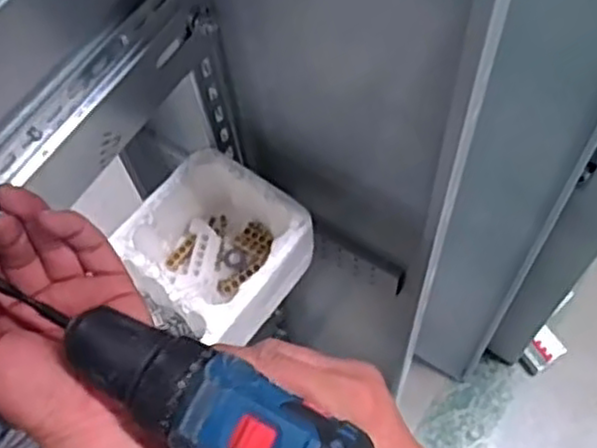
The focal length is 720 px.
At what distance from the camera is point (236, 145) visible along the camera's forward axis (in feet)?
2.136

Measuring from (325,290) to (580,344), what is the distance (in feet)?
2.313

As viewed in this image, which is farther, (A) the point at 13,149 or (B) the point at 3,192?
(A) the point at 13,149

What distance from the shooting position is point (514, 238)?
3.781ft

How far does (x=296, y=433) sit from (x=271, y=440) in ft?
0.037

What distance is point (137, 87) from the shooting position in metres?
0.489

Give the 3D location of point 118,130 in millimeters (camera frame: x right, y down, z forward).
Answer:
(-120, -62, 484)

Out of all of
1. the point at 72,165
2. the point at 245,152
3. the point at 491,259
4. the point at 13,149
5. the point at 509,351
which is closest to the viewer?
the point at 13,149

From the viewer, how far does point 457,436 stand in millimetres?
1433

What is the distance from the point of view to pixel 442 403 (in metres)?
1.469

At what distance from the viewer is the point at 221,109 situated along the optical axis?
0.609 meters

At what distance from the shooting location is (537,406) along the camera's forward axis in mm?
1452

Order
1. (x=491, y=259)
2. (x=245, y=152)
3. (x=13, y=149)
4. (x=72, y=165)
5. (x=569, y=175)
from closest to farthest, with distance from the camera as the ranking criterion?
(x=13, y=149) < (x=72, y=165) < (x=245, y=152) < (x=569, y=175) < (x=491, y=259)

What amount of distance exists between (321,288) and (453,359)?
19.81 inches

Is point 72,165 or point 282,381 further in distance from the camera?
point 72,165

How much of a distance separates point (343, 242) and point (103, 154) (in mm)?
312

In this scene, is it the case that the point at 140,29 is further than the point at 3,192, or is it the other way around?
the point at 140,29

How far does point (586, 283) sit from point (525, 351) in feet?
0.685

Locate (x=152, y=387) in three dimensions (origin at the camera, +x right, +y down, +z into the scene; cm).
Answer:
(-6.5, 7.3, 32.5)

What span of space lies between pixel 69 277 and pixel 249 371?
0.134 m

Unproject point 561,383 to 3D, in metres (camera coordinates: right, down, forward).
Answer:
(0.541, 0.328, 1.459)

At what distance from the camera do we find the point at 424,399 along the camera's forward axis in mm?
1452

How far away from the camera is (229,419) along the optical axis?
1.026ft
